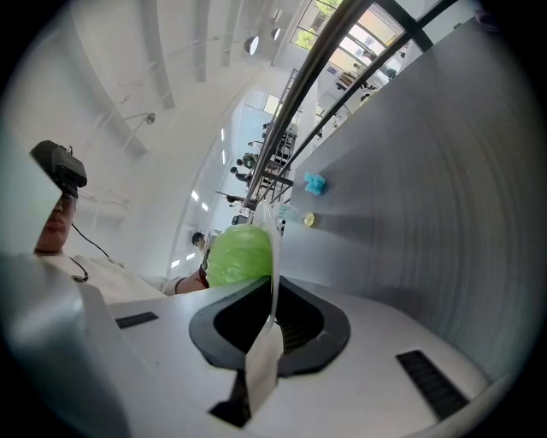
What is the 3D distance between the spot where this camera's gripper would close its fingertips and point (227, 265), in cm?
3.5

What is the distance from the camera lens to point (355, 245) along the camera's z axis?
12.64 inches

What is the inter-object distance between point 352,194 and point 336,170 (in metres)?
0.159

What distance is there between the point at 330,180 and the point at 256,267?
515mm

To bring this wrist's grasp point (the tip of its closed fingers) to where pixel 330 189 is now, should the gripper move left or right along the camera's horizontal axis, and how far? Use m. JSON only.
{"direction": "right", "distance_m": 0.241}

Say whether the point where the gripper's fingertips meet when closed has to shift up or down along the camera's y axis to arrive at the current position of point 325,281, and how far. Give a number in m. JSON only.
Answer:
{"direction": "down", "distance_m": 0.162}

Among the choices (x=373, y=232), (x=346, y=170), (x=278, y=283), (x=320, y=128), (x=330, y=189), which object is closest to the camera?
(x=278, y=283)

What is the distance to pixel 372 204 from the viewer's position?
0.983 ft

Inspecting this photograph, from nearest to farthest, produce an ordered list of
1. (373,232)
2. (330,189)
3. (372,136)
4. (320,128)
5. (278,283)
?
(278,283), (373,232), (372,136), (330,189), (320,128)

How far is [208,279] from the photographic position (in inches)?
4.35

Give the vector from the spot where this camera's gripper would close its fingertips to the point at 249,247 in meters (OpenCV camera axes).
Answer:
(-0.014, -0.026, 0.004)

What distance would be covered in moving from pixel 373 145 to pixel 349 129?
184 mm

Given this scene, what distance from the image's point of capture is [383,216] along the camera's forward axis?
0.261 meters

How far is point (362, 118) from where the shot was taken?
14.35 inches

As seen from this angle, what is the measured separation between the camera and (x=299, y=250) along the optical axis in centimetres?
60.1

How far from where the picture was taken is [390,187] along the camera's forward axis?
0.830 feet

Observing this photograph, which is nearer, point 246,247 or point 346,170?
point 246,247

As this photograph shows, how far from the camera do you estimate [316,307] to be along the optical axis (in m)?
0.061

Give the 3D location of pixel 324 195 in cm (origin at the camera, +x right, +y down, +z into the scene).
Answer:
(22.0, -9.1, 52.6)

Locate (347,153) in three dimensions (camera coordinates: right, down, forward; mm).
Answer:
(291, -247, 433)

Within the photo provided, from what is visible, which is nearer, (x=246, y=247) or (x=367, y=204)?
(x=246, y=247)

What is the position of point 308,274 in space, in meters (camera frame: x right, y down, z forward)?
(0.142, 0.226, 0.474)

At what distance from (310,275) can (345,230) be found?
221mm

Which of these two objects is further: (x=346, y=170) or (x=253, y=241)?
(x=346, y=170)

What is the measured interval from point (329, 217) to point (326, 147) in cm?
39.4

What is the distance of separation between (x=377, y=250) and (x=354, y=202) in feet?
0.545

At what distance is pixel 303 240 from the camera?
589 millimetres
